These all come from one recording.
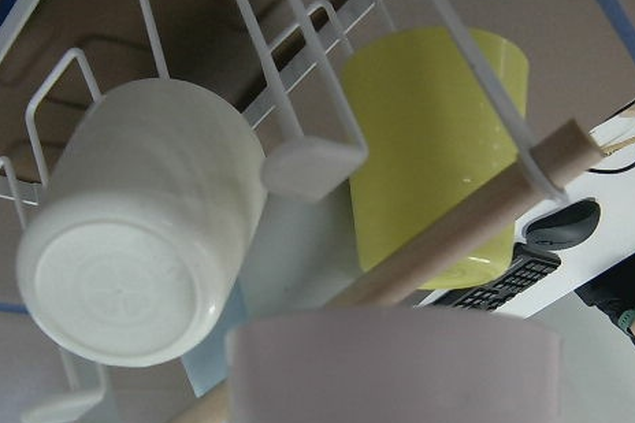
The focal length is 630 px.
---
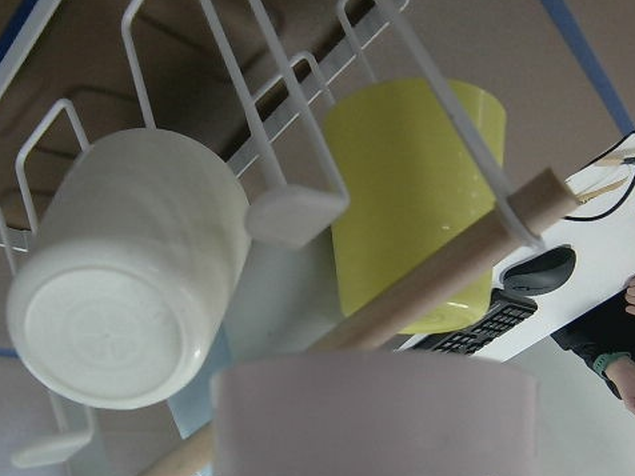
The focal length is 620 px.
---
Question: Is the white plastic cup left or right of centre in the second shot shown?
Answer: left

